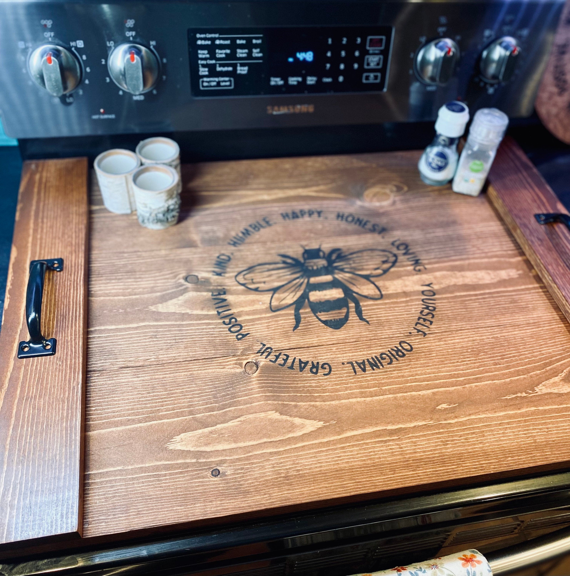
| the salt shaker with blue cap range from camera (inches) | 45.7 |
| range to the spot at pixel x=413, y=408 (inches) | 36.4 |
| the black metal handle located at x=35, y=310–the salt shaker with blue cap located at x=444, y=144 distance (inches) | 23.4 |
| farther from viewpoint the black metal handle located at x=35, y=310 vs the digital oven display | digital oven display |
